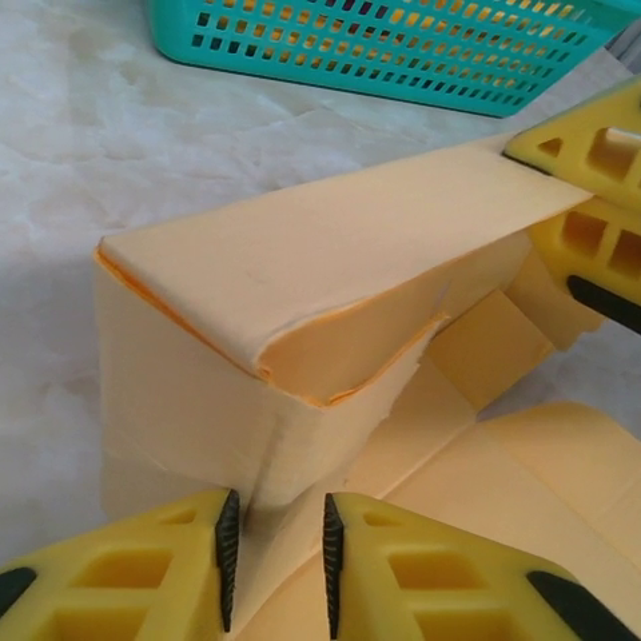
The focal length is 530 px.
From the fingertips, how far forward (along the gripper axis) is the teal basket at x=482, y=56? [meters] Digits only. 0.310
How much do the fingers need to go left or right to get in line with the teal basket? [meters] right: 0.130
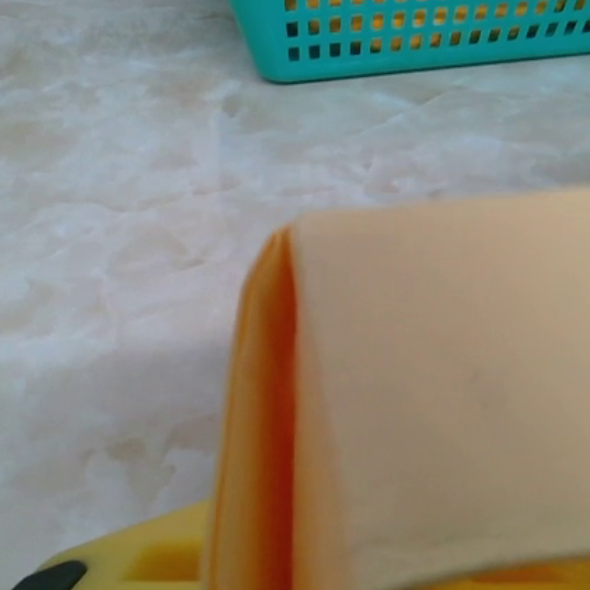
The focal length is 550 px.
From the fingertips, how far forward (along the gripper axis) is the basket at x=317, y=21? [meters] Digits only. 0.235
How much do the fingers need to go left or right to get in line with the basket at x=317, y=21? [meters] left: 0.014
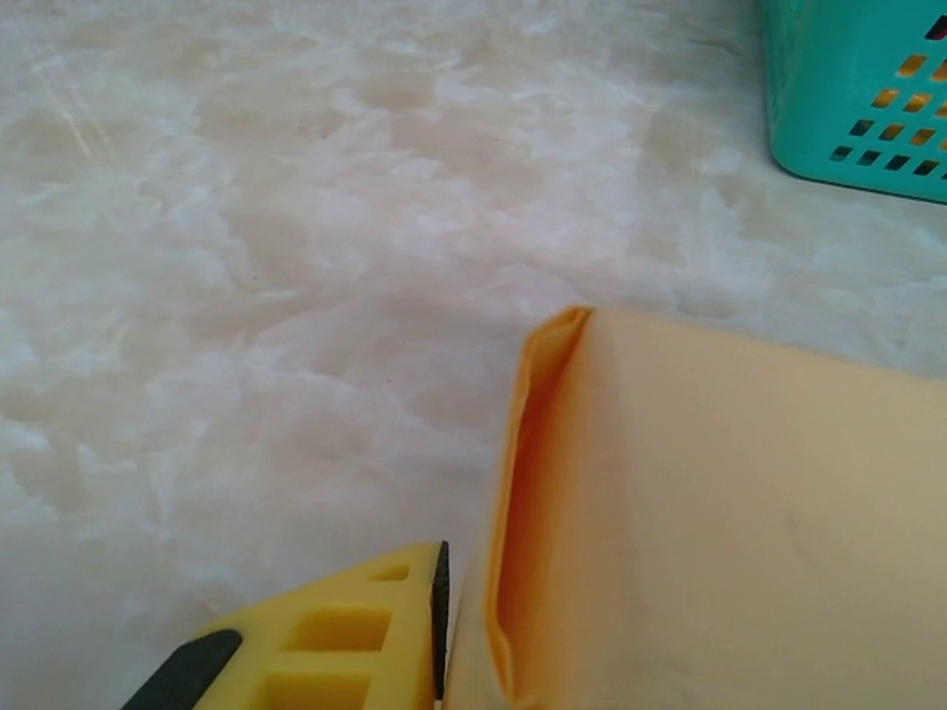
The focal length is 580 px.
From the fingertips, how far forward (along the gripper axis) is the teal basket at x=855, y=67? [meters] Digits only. 0.152
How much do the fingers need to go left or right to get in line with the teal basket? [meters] right: 0.132
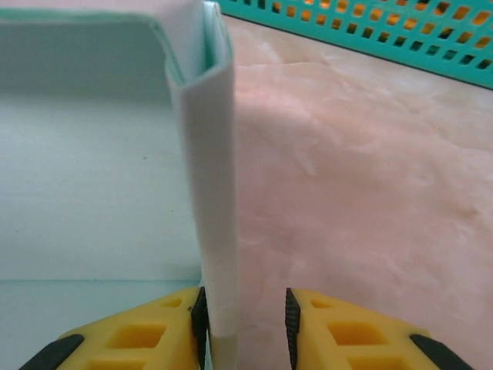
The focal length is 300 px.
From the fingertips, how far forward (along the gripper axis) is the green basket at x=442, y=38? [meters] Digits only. 0.136
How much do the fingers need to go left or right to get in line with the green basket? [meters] right: 0.120
